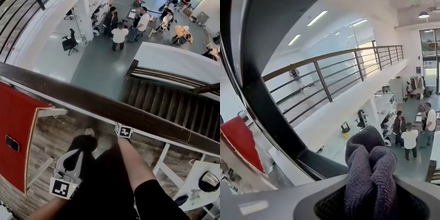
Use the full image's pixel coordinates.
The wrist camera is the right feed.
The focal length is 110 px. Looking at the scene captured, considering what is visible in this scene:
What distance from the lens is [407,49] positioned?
5.005 meters

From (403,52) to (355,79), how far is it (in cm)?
523.8

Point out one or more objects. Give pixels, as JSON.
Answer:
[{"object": "cloth", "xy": [370, 191]}]

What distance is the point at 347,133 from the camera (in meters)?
5.919

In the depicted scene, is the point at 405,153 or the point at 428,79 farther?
the point at 428,79

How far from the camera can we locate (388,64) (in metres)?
4.096

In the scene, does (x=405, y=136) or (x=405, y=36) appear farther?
(x=405, y=36)

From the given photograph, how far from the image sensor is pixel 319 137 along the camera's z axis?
1750 mm

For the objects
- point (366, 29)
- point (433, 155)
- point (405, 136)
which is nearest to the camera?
point (433, 155)

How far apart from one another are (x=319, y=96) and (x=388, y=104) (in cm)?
309.6

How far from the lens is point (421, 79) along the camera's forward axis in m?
4.923

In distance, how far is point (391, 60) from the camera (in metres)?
4.084

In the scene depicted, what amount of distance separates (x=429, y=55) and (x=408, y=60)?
4.366ft

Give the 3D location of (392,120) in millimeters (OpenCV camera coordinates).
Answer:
(2665, 422, 4078)

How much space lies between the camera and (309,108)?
1.915 m

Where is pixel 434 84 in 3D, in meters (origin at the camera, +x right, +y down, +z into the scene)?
(6.307, -1.930, 4.645)

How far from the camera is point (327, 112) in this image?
1.938 meters

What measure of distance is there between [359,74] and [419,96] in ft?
17.440
